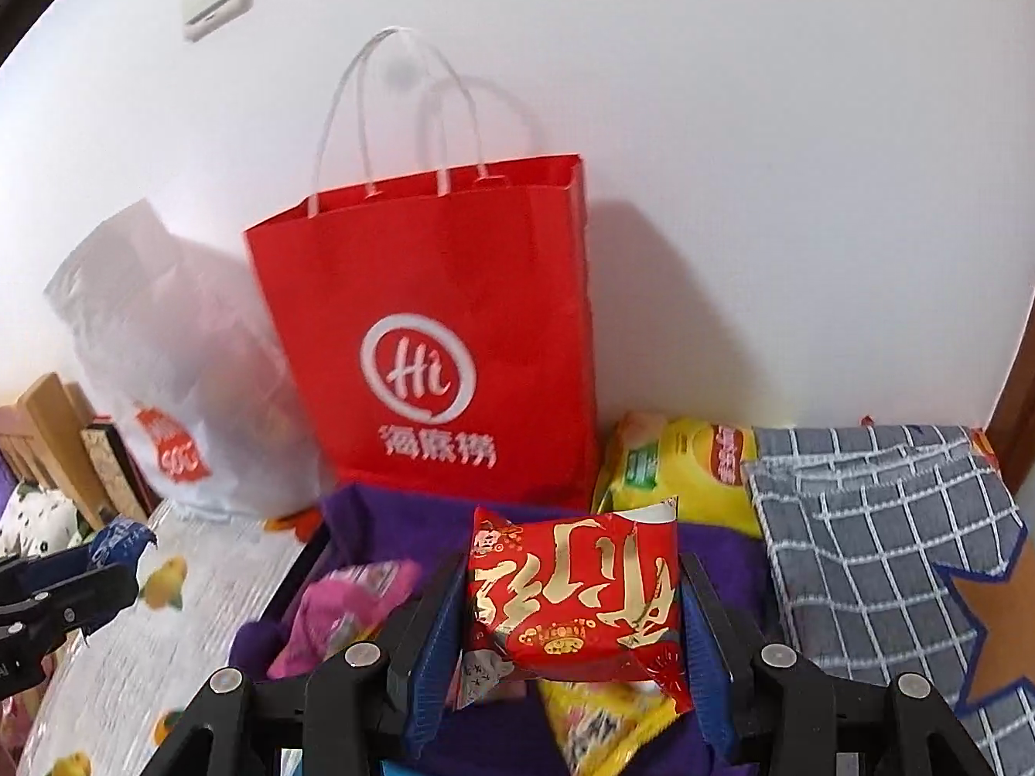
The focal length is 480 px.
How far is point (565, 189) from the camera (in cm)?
21.4
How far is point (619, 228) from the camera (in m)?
0.34
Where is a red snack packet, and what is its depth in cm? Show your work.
Position in the image: (575, 598)
Edge pixels: (468, 602), (679, 606)
Size in the image = √((679 - 468)² + (606 - 602)²) = 211 px
Actual size ≈ 4.7 cm
Depth = focal length × actual size / size in the image = 480 × 4.7 / 211 = 10.7 cm
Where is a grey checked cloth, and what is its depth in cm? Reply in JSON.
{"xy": [859, 511], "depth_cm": 33.3}
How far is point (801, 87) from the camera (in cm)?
24.9
